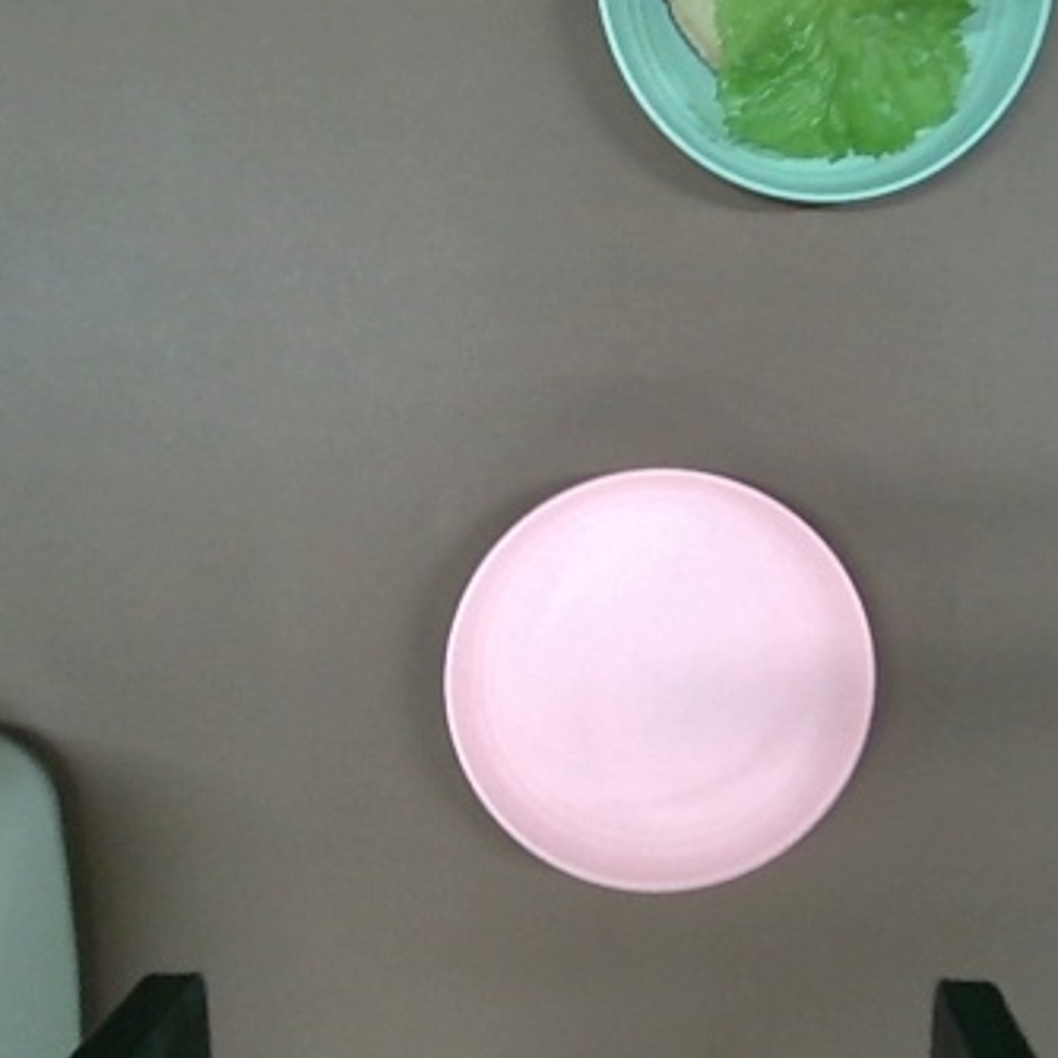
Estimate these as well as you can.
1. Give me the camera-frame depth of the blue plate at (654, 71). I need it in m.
0.535 m
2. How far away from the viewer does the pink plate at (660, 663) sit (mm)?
588 mm
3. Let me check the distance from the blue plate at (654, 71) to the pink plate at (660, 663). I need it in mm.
267 mm
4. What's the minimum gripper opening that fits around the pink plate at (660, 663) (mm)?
199 mm
